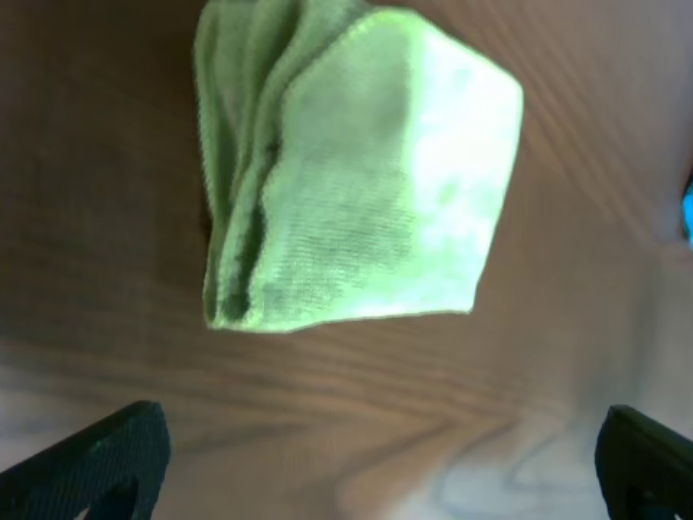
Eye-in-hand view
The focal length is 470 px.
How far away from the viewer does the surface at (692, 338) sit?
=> Around 63.9 cm.
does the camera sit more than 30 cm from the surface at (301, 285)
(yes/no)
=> No.
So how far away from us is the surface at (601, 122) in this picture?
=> Around 34.9 cm.
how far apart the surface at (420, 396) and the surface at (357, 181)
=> Around 15.5 cm.
